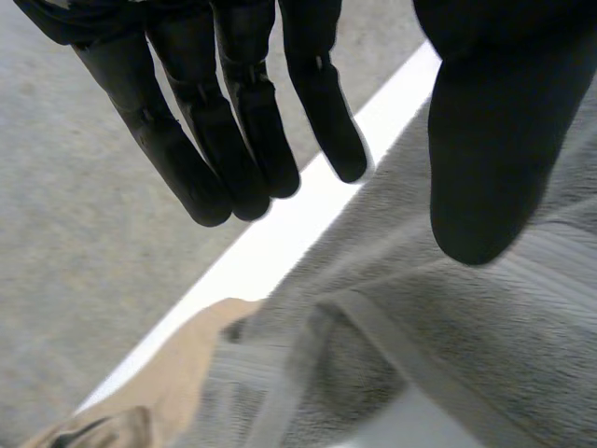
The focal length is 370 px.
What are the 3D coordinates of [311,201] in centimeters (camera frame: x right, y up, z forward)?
(1.9, 4.3, 60.3)

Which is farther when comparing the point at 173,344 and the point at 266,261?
the point at 266,261

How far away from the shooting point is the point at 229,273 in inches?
24.05

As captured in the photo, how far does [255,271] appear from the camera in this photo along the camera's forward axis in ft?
1.797

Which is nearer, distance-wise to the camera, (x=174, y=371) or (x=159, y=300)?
(x=174, y=371)

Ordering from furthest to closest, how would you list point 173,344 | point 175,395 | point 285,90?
point 285,90 > point 173,344 > point 175,395

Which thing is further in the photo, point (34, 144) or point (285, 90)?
point (285, 90)

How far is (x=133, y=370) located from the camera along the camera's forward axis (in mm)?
591

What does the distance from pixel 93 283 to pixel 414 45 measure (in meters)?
0.839

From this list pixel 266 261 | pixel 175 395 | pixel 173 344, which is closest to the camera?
pixel 175 395

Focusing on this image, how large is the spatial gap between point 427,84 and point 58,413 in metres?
0.822

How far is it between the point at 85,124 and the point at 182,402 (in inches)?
19.10

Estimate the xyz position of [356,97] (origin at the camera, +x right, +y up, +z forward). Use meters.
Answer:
(0.125, 0.282, 0.795)

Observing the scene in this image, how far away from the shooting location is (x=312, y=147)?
0.758 m

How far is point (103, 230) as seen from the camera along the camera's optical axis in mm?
611

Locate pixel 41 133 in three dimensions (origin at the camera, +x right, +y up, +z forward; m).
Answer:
(-0.403, 0.147, 0.566)

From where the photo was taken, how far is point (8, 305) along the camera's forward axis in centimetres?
56.2

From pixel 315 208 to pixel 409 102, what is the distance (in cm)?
24.4

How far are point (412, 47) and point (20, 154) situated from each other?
0.810 metres

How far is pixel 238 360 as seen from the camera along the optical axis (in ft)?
0.947

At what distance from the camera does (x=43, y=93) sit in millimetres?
564

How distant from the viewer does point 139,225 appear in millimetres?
635

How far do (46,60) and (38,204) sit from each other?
0.224 metres
